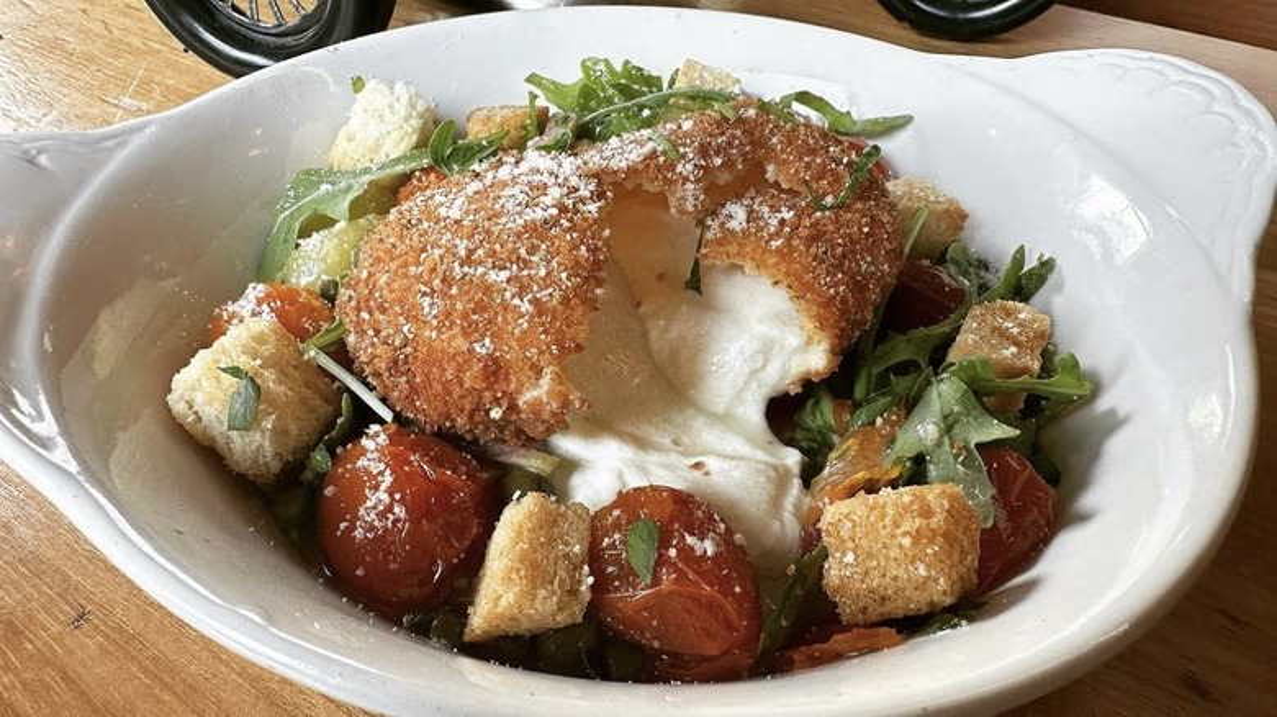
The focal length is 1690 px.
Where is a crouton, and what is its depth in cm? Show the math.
Location: (277, 403)
Edge pixels: (190, 362), (321, 436)
Apparent span = √((321 − 190)² + (436 − 362)²) = 150 px
True span ≈ 2.2 cm
Depth = focal length × true span / apparent span = 1690 × 2.2 / 150 = 24.8 cm
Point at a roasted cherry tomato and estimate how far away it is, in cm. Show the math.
Location: (676, 585)
Edge pixels: (618, 496), (737, 676)
Apparent span = √((737 − 618)² + (676 − 496)²) = 216 px
True span ≈ 3.0 cm
Depth = focal length × true span / apparent span = 1690 × 3.0 / 216 = 23.5 cm
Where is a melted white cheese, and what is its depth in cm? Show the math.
Location: (688, 387)
Edge pixels: (632, 200), (763, 573)
Apparent span = √((763 − 632)² + (573 − 200)²) = 395 px
True span ≈ 6.2 cm
Depth = focal length × true span / apparent span = 1690 × 6.2 / 395 = 26.5 cm
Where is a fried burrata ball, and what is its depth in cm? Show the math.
Location: (549, 252)
Edge pixels: (347, 336), (883, 184)
Apparent span = √((883 − 347)² + (336 − 184)²) = 557 px
True span ≈ 8.5 cm
Depth = focal length × true span / apparent span = 1690 × 8.5 / 557 = 25.8 cm
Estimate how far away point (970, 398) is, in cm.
25.2
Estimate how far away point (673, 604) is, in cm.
23.2
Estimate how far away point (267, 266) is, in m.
0.284
